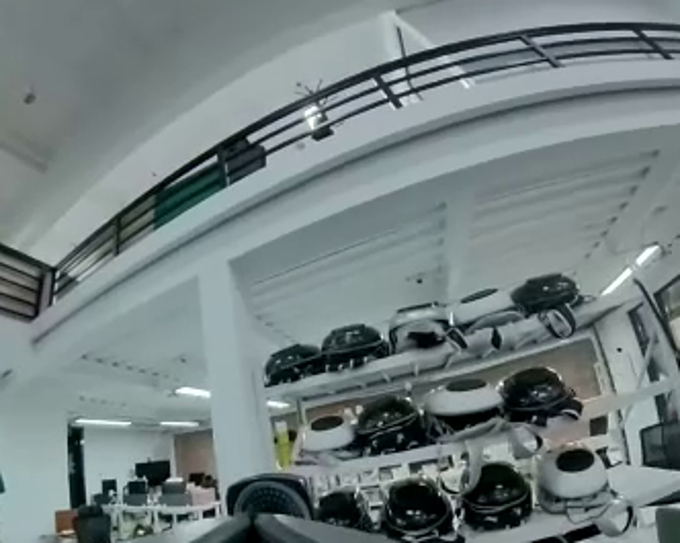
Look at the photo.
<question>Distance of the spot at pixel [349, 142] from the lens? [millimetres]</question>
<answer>1788 millimetres.</answer>
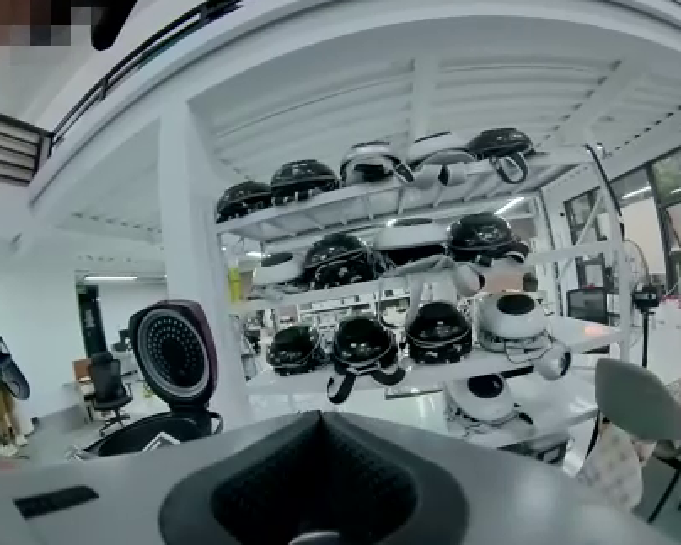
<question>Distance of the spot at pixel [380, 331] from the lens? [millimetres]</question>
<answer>1248 millimetres.</answer>
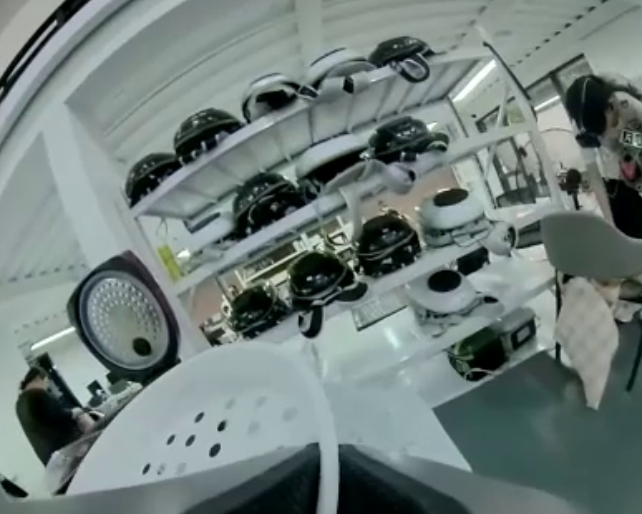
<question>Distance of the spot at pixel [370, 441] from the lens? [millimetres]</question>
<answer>288 millimetres.</answer>
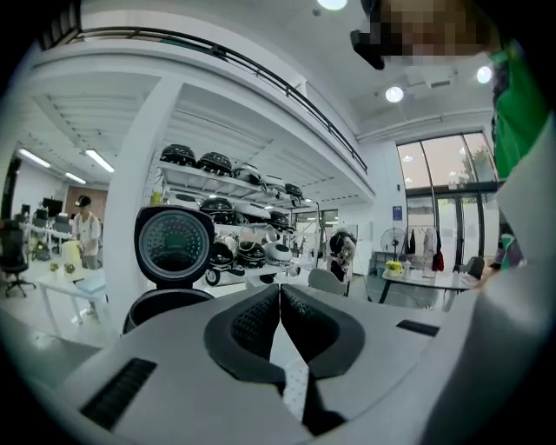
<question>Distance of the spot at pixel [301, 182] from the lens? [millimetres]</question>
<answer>3764 millimetres.</answer>
